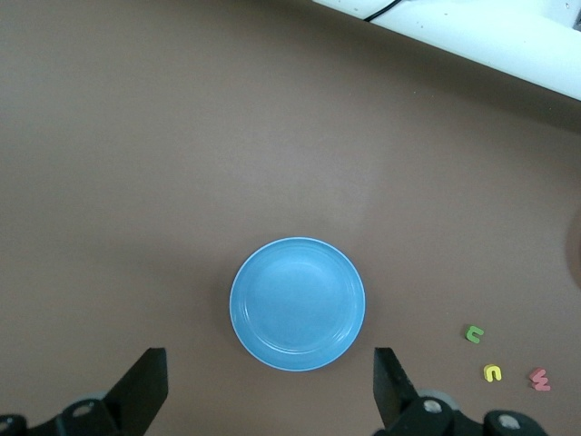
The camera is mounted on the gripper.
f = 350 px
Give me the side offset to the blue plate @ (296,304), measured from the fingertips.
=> 0.6 inches to the right
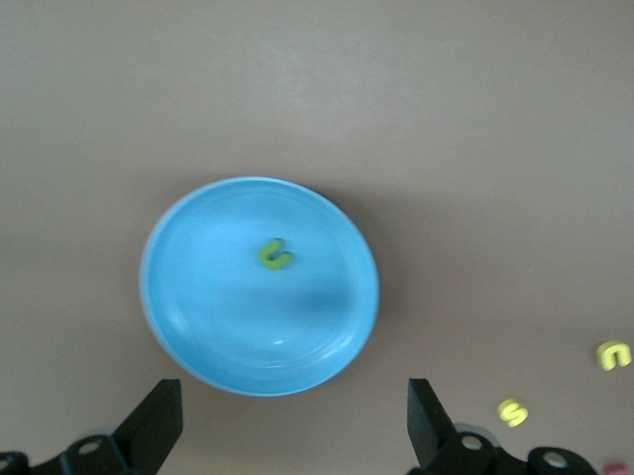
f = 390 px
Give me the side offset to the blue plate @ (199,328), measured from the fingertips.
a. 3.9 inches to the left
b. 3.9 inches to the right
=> a
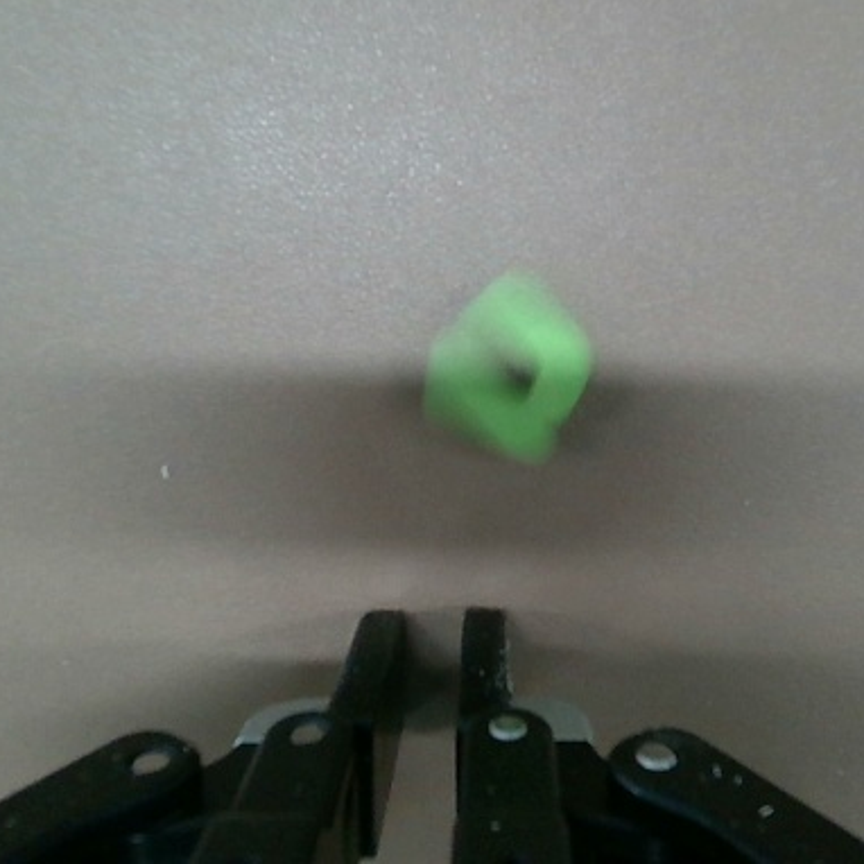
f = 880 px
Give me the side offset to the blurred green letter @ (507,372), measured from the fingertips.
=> 0.6 inches to the right
